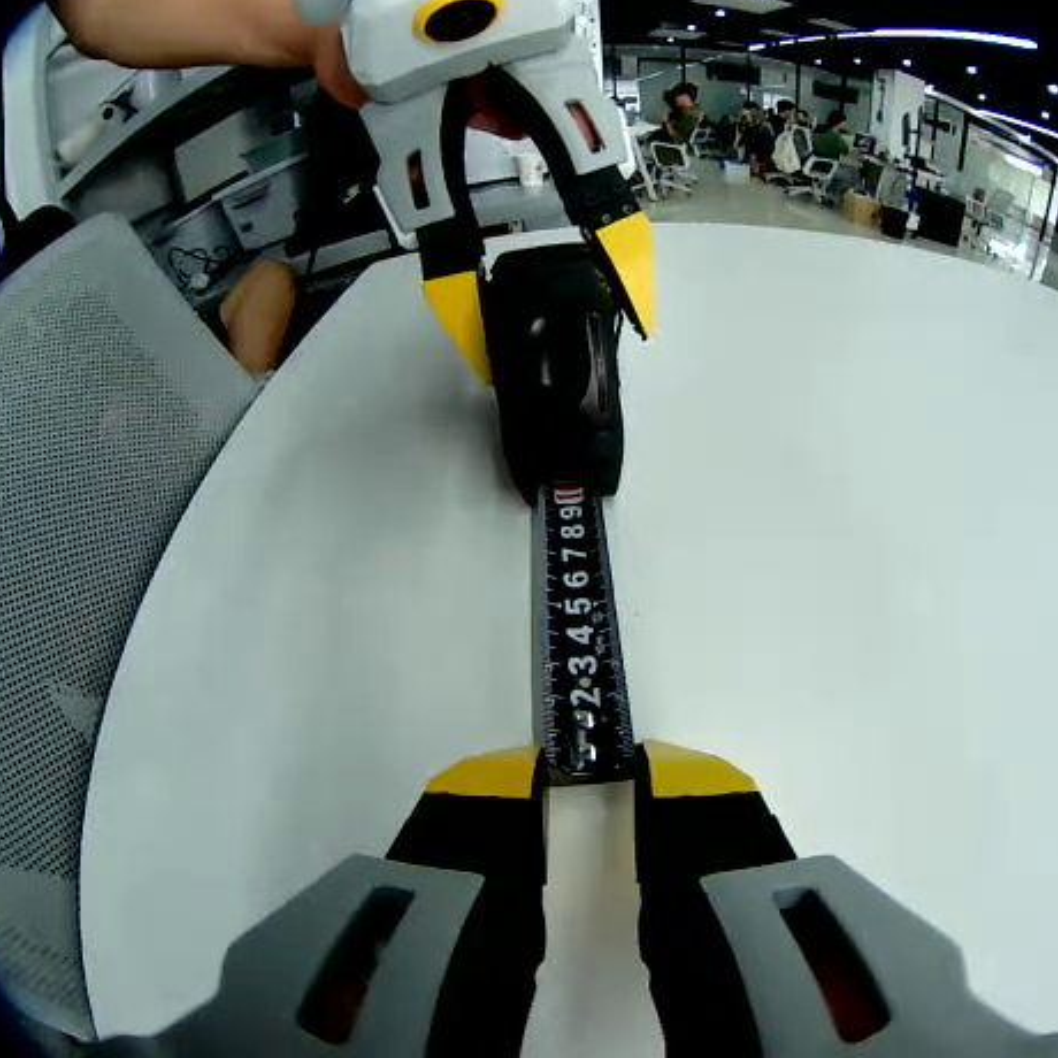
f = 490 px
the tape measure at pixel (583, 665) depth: 12.5 cm
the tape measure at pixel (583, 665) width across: 2.2 cm
